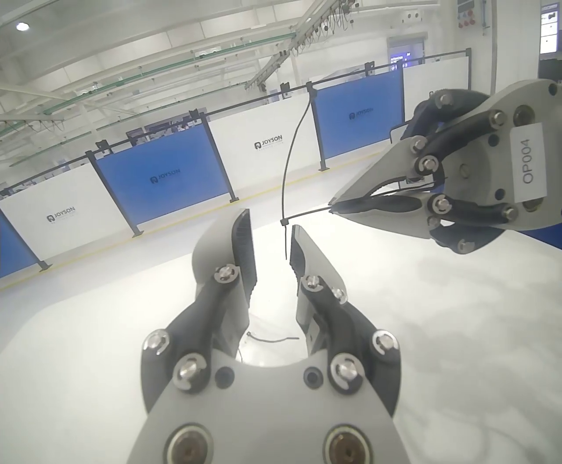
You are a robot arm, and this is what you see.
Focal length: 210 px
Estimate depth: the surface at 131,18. 3172 millimetres or so.
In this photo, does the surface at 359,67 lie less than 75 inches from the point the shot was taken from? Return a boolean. False
